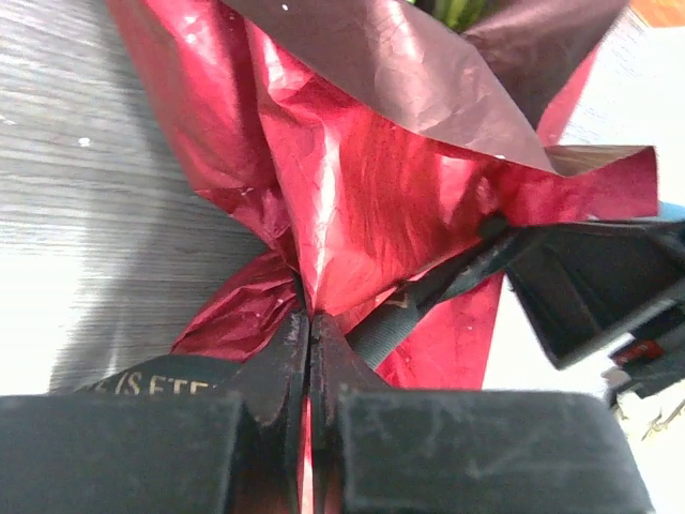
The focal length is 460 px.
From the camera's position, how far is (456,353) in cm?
22.0

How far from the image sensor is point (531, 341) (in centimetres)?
45.9

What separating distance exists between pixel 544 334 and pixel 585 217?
0.052 metres

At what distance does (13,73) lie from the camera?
0.479ft

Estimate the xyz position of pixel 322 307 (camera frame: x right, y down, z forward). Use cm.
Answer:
(-0.6, 1.5, 13.7)

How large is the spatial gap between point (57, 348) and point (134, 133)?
3.69 inches

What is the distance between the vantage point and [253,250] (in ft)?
0.746

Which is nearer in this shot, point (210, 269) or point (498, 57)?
point (498, 57)

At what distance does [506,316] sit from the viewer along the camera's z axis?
413 millimetres

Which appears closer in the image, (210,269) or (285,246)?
(285,246)

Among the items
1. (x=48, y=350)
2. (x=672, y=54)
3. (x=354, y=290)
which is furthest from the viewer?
(x=672, y=54)

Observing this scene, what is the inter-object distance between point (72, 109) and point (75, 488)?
168 millimetres

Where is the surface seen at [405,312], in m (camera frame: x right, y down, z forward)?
(0.022, 0.020, 0.167)

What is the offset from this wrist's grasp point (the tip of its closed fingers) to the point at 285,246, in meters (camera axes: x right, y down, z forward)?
(-0.008, -0.022, 0.014)

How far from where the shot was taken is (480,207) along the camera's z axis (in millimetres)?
215

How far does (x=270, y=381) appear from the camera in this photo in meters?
0.082

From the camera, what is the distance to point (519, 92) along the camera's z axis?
0.627 ft

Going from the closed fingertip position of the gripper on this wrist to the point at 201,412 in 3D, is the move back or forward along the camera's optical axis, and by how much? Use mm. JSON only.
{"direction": "back", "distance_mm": 116}

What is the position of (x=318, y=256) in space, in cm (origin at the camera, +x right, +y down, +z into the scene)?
(-0.7, 0.0, 13.4)

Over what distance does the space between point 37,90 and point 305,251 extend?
11.1cm

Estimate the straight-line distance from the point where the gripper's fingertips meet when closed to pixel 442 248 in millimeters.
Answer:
77

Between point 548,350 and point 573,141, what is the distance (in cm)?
25.2

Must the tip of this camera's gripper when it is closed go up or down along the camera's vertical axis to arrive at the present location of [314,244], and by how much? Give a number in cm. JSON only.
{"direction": "up", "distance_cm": 2.2}

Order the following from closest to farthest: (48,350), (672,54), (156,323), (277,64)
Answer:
(277,64) → (48,350) → (156,323) → (672,54)

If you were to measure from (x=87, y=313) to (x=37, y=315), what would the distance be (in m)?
0.018

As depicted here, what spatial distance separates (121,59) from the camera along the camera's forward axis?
16.5 centimetres

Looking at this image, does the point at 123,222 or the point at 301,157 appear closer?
the point at 301,157
